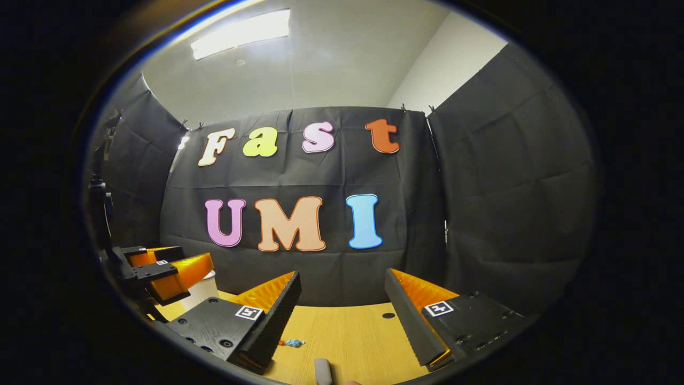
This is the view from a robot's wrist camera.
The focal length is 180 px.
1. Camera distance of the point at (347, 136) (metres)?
0.926 metres
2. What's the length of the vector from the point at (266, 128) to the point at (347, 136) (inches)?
20.7 inches
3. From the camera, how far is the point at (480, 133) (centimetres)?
59.8 centimetres
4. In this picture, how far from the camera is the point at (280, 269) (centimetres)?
70.7 centimetres
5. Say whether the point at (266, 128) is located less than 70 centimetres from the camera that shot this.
No
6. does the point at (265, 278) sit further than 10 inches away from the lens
Yes
